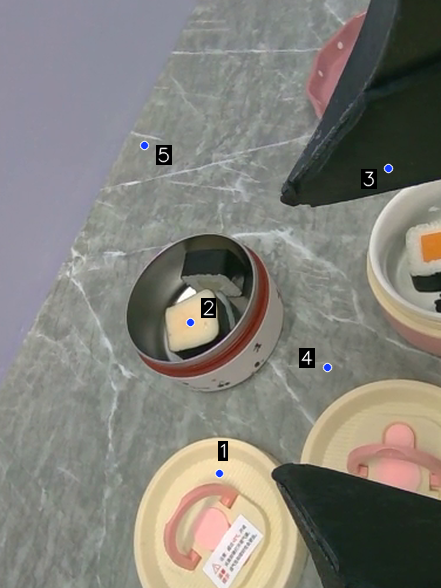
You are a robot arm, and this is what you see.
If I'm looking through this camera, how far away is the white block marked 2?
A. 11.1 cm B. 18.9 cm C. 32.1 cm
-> C
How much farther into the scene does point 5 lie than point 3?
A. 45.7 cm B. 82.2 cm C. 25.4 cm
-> A
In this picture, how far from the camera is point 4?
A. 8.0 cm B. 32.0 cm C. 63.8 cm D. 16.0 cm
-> B
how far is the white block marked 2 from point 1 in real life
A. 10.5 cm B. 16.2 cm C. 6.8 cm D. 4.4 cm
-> A
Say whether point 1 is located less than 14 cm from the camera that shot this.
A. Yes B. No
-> B
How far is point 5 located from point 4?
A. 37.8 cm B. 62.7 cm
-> A
